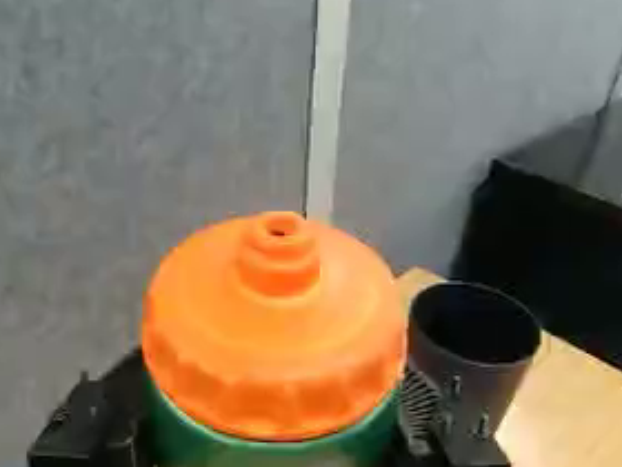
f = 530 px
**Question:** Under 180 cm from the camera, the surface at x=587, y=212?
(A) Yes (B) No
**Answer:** (A) Yes

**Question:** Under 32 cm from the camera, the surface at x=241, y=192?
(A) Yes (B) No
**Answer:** (B) No

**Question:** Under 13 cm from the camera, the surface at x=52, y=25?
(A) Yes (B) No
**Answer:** (B) No

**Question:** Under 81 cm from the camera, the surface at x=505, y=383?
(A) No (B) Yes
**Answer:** (B) Yes

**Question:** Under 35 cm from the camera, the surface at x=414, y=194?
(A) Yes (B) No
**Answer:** (B) No

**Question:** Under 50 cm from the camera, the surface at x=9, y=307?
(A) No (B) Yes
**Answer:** (B) Yes

